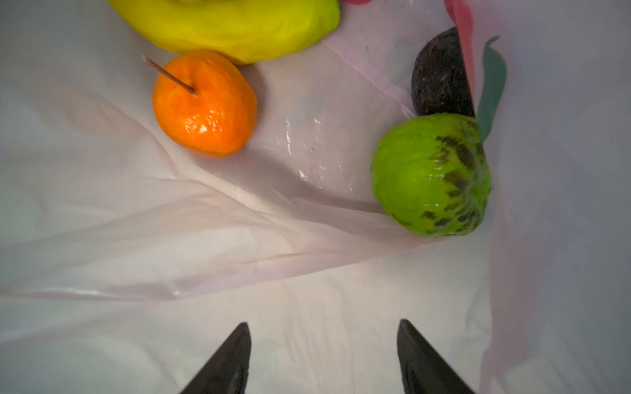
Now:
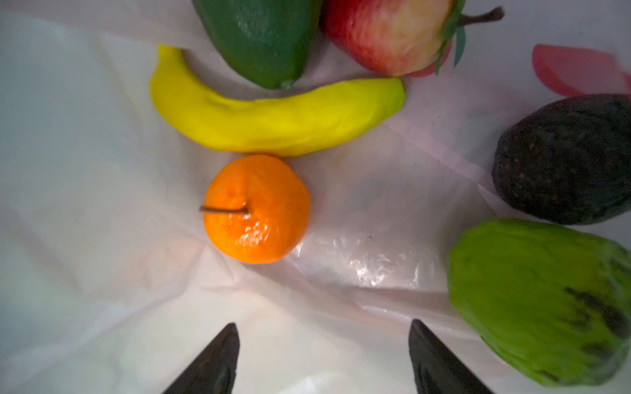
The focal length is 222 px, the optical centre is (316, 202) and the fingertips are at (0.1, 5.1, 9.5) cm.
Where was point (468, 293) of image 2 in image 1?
[381, 170]
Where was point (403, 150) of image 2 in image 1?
[342, 70]
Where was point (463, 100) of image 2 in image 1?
[392, 29]
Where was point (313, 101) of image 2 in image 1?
[257, 2]
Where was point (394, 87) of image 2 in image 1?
[329, 2]
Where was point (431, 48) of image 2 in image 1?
out of view
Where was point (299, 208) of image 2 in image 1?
[243, 100]
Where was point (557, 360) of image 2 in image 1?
[430, 195]
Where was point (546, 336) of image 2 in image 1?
[422, 175]
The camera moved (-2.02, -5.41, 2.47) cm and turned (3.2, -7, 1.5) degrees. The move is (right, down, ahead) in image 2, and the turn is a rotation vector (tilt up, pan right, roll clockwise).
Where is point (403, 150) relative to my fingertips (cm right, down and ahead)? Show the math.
In image 1: (342, 70)
Lens distortion: small, but non-square pixels can throw off triangulation
Depth by eye ≈ 15.0 cm
Right of the camera ≈ 5.9 cm
Down from the camera ≈ -3.3 cm
Offset = (right, down, depth) − fingertips = (5.9, -3.3, 15.0) − (0.1, 5.1, 9.5) = (5.8, -8.4, 5.5) cm
Between the fingers? no
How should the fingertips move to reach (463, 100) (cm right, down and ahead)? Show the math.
In image 1: (392, 29)
Lens distortion: small, but non-square pixels can throw off triangulation
Depth by eye ≈ 14.4 cm
Right of the camera ≈ 9.6 cm
Down from the camera ≈ -6.2 cm
Offset = (right, down, depth) − fingertips = (9.6, -6.2, 14.4) − (0.1, 5.1, 9.5) = (9.5, -11.3, 4.9) cm
Between the fingers? no
